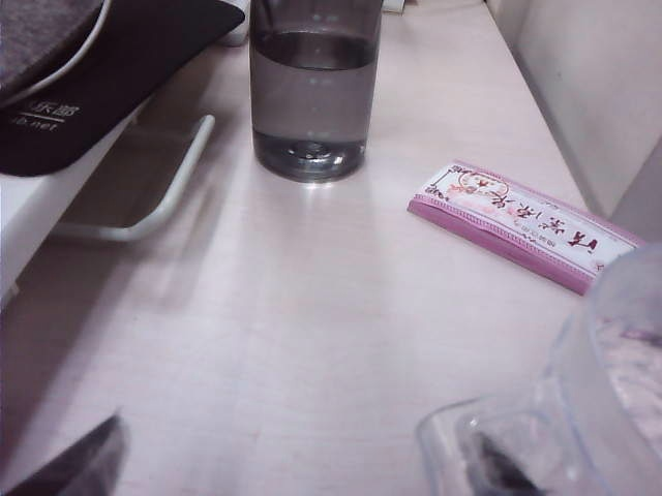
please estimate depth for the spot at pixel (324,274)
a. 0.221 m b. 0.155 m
a.
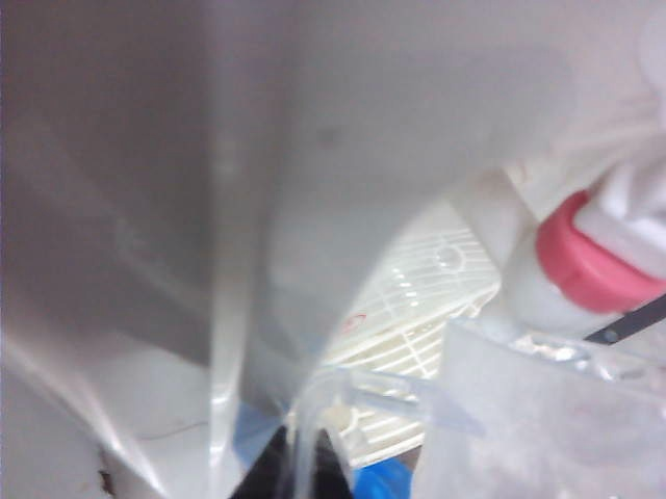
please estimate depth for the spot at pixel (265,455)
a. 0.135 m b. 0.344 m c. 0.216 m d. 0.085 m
d.
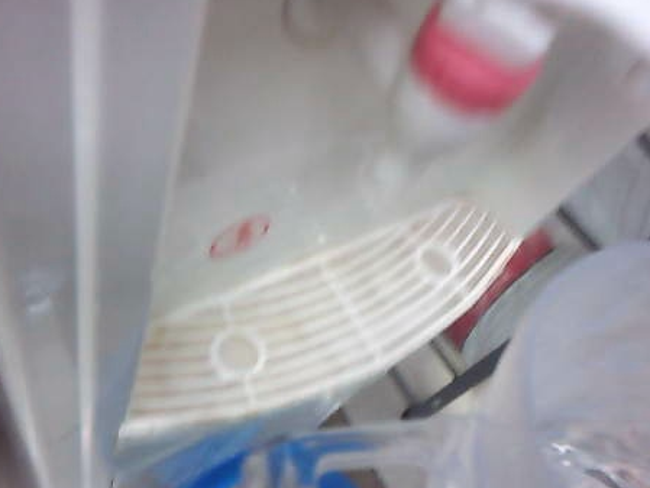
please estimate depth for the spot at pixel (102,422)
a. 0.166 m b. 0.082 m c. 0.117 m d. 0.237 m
d.
